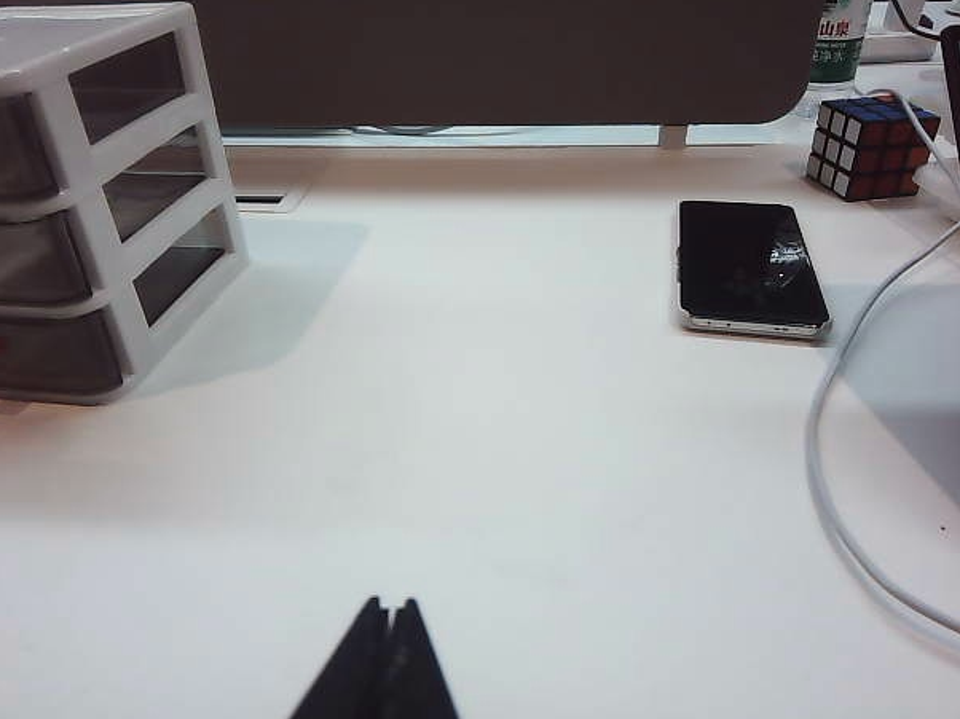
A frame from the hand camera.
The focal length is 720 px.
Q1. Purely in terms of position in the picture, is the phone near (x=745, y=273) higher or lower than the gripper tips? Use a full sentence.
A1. The phone near (x=745, y=273) is higher in the picture.

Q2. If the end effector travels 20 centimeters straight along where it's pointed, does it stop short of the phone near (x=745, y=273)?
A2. yes

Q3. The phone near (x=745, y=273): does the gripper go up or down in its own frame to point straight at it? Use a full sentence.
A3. For pointing at the phone near (x=745, y=273), the required vertical shift in the end effector's frame is down.

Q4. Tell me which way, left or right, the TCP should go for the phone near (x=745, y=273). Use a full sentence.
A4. The lateral correction needed for the phone near (x=745, y=273) is to the right.

